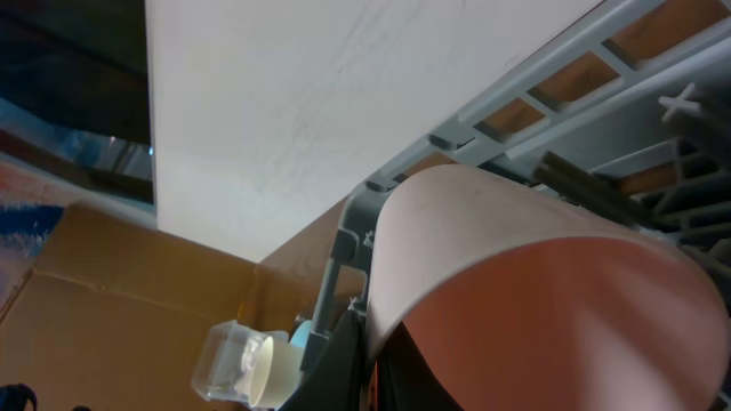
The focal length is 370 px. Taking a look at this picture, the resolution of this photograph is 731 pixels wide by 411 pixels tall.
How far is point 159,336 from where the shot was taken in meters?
1.136

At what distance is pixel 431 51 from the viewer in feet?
1.242

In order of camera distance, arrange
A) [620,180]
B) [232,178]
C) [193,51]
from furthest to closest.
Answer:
[232,178] → [193,51] → [620,180]

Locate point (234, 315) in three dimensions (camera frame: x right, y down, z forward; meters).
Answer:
(-0.432, 0.380, 1.254)

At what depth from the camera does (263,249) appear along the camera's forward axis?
3.786 feet

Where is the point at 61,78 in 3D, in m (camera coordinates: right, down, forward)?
(-0.912, -0.381, 1.112)

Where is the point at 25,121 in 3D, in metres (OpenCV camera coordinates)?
(-0.796, -0.195, 0.869)

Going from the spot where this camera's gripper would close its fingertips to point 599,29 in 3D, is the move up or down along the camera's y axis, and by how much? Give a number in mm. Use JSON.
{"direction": "up", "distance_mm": 108}

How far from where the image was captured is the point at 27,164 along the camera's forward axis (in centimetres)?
110.9

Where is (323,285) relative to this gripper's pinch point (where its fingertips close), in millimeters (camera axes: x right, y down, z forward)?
(-33, 37, 229)

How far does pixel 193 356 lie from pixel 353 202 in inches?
42.53

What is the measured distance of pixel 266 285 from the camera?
1.031 m

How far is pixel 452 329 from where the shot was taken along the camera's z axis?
12.6 cm

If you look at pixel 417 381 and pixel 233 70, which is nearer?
pixel 417 381

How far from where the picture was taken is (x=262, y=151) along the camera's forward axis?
631mm

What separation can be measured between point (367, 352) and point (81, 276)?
4.384 feet

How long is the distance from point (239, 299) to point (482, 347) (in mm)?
1278

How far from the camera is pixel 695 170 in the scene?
0.176 m

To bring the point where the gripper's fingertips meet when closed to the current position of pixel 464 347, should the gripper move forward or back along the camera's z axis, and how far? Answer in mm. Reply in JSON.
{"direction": "forward", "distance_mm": 28}

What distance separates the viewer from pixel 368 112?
483 mm

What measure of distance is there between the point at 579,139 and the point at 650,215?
0.176 feet

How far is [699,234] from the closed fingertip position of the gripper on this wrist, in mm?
167

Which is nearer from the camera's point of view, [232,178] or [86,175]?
[232,178]

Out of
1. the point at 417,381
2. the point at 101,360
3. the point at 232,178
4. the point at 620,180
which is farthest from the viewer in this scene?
the point at 101,360

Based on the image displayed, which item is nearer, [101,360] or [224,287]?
[101,360]

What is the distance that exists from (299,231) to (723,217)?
0.833m

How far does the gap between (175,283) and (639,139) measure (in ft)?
4.252
